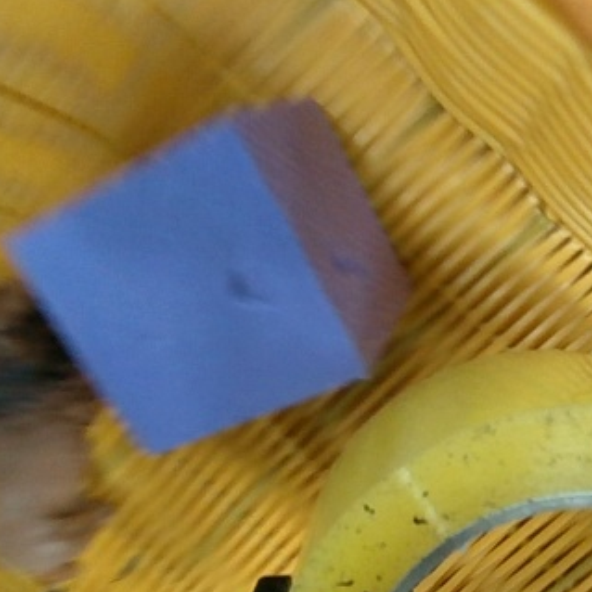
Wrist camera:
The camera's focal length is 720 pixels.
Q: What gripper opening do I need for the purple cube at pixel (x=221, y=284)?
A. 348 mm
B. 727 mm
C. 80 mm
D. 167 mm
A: C. 80 mm
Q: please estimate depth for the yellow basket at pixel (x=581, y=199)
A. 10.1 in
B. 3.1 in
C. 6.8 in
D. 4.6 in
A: C. 6.8 in
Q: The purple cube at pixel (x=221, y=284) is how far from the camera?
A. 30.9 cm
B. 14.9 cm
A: B. 14.9 cm
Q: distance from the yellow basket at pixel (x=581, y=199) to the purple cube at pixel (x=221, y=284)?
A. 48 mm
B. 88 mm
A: B. 88 mm
